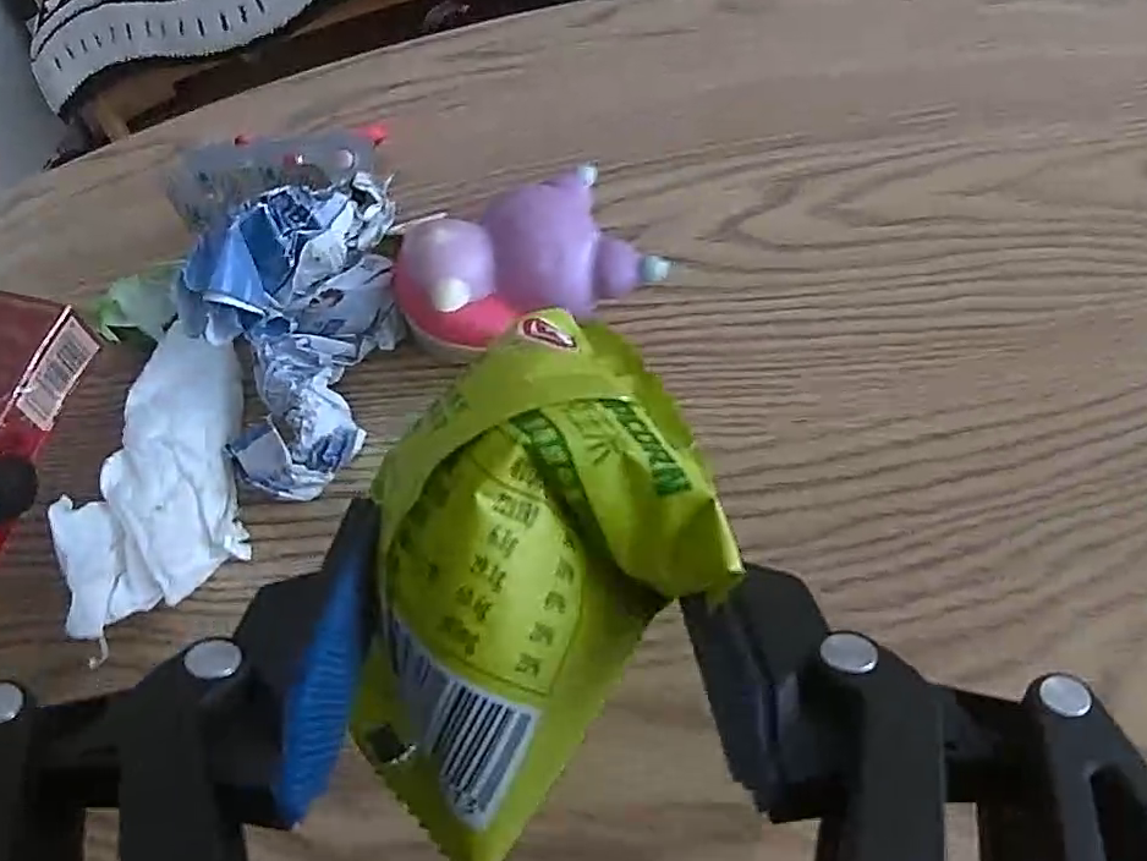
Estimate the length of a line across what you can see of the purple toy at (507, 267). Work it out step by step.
True span ≈ 6.5 cm
Opposite edges: (400, 304), (605, 234)
Span in pixels = √((605 - 400)² + (304 - 234)²) = 217 px
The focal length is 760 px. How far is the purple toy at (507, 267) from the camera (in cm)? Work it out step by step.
Distance from the camera = focal length · true span / span in pixels = 760 · 6.5 / 217 = 22.8 cm
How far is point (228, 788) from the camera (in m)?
0.063
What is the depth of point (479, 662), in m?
0.095
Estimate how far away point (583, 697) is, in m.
0.098
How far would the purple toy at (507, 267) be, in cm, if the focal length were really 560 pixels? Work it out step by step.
Distance from the camera = focal length · true span / span in pixels = 560 · 6.5 / 217 = 16.8 cm
